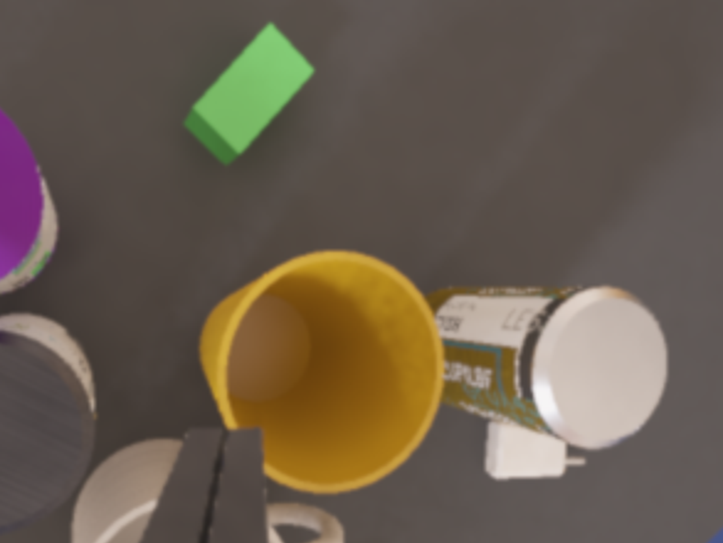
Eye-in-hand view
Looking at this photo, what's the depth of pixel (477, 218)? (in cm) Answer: Roughly 39 cm.
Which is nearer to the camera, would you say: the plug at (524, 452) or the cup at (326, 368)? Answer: The cup.
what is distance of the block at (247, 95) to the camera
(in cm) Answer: Roughly 31 cm.
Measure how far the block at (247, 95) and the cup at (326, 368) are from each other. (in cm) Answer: Roughly 14 cm.
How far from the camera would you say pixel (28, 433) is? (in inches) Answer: Roughly 7 in.
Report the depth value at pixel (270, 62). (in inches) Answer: Roughly 12 in.
